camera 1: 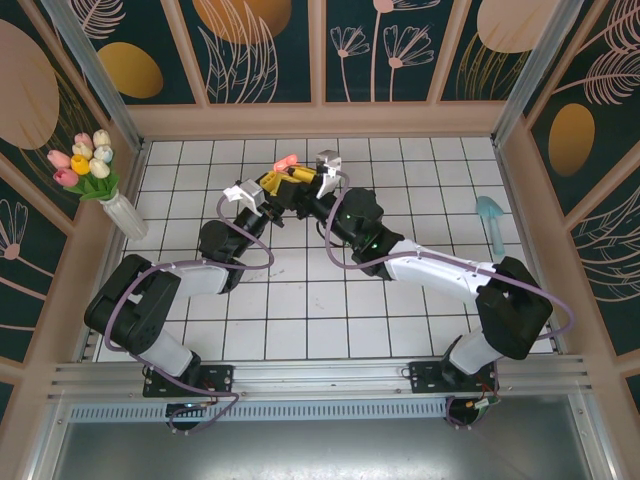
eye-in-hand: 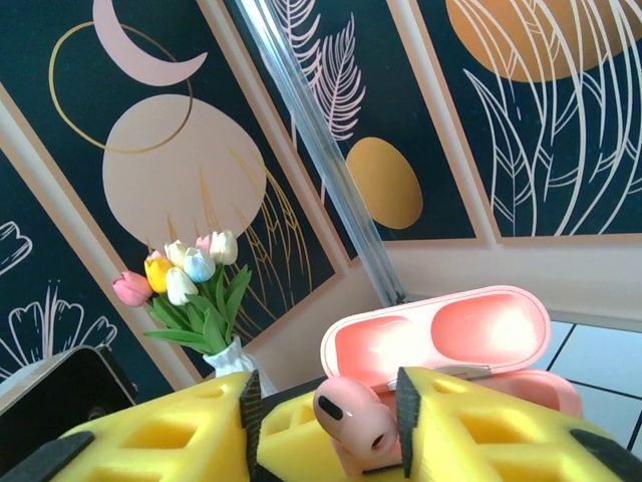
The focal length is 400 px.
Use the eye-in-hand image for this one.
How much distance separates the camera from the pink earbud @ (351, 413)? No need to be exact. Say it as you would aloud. Nine centimetres.
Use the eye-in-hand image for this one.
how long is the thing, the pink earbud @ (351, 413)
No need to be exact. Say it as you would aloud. Two centimetres.
